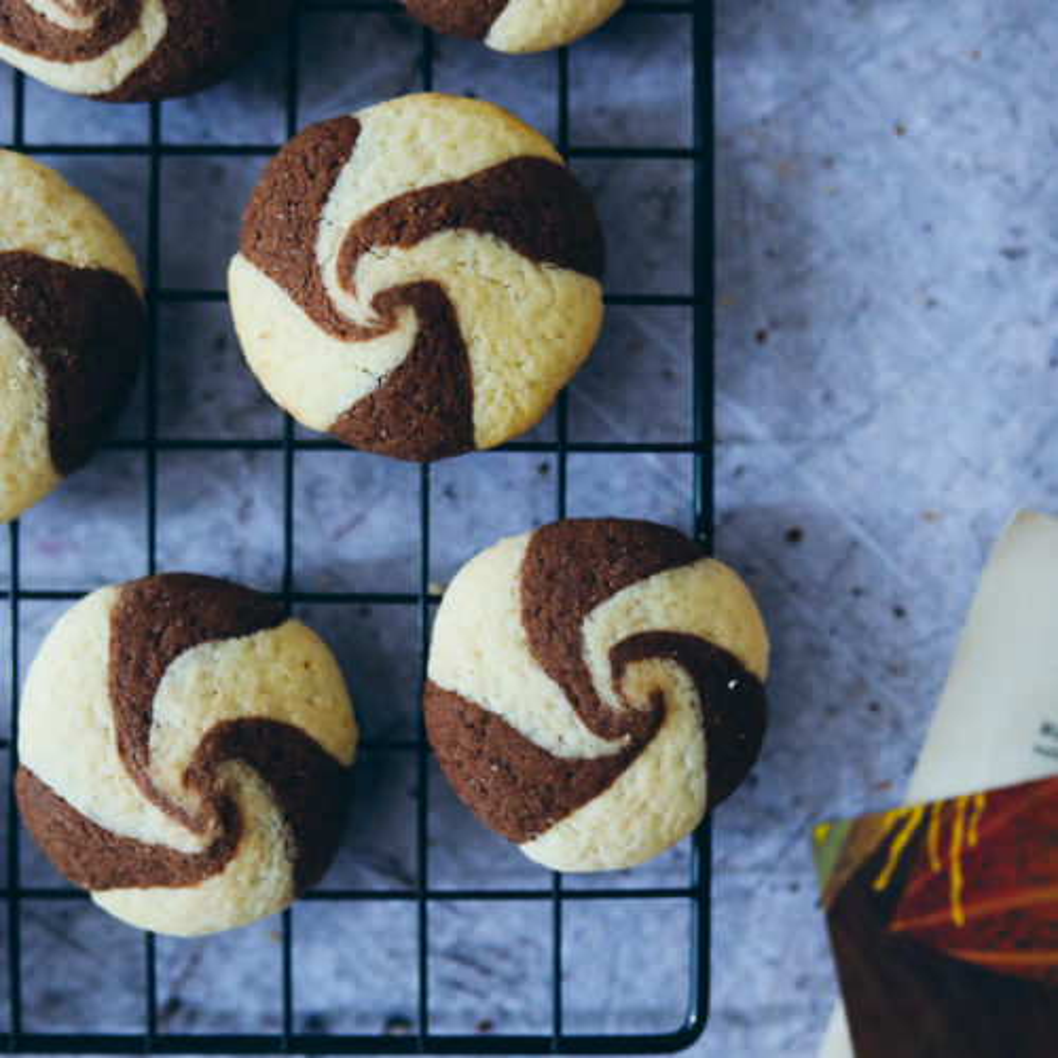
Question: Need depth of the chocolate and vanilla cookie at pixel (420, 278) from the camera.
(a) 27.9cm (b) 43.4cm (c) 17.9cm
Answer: a

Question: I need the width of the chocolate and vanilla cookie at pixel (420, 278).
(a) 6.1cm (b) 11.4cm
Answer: a

